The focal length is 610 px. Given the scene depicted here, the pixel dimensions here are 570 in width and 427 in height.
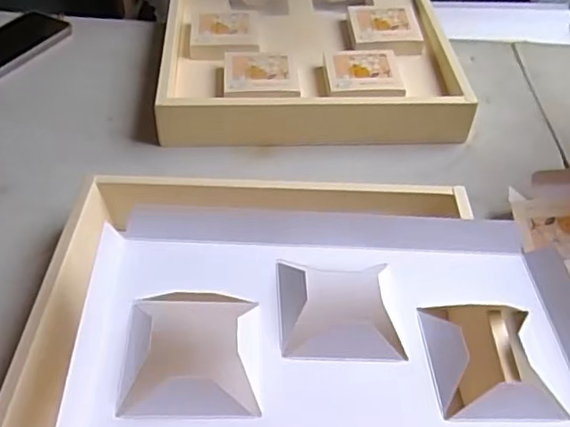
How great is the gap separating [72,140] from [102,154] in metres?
0.044

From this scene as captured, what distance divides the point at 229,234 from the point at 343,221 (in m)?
0.094

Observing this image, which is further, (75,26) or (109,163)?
(75,26)

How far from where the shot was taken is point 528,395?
40.6 cm

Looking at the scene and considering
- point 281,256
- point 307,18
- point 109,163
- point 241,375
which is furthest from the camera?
point 307,18

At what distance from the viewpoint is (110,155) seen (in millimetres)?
672

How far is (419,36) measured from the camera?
780 mm

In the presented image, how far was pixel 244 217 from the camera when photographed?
510 mm

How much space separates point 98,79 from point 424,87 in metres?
0.401

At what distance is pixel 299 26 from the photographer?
80.5 centimetres

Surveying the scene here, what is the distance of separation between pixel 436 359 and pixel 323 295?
0.289ft

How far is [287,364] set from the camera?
0.400 m

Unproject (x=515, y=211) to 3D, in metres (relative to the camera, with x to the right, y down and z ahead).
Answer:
(0.218, -0.002, 0.573)

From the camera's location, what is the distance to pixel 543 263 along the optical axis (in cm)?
47.0

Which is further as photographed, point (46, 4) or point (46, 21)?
point (46, 4)

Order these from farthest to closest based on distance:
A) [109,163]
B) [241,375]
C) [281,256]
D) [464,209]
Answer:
[109,163] > [464,209] > [281,256] > [241,375]

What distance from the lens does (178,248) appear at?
468 millimetres

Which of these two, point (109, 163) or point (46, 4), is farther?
point (46, 4)

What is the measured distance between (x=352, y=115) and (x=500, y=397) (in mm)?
378

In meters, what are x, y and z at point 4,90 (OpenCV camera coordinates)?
(-0.344, -0.151, 0.743)

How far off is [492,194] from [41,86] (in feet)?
1.805

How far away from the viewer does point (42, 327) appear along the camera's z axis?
0.435m

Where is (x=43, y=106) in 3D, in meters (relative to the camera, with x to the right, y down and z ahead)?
(-0.290, -0.128, 0.727)
